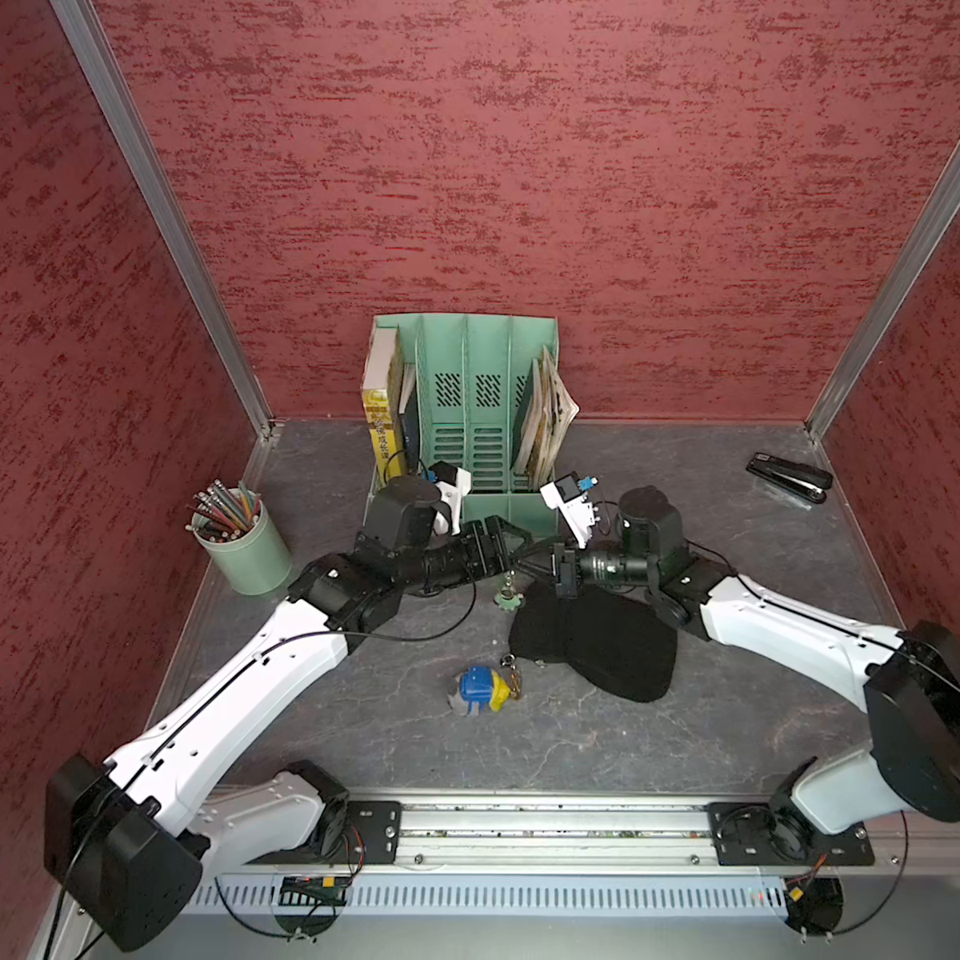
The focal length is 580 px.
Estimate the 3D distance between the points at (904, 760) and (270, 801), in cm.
57.4
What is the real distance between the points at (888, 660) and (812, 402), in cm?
88.5
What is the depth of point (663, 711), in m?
0.860
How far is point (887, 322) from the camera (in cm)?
104.3
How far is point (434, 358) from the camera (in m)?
1.092
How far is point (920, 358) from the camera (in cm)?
97.1
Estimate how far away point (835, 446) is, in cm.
121.9
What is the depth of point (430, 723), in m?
0.850
